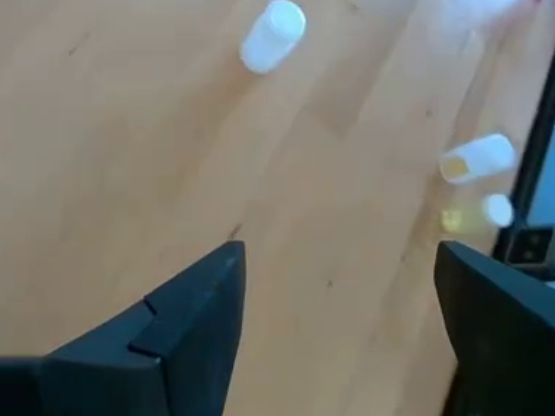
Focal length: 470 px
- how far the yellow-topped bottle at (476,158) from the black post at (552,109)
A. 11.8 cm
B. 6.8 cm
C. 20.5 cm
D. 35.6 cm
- C.
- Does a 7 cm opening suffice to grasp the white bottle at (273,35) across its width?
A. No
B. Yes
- B.
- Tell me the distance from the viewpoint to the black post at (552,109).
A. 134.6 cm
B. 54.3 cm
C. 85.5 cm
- B.
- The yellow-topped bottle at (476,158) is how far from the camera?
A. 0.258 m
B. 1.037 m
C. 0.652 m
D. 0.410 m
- D.
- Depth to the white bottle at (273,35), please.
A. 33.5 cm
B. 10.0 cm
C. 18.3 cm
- A.
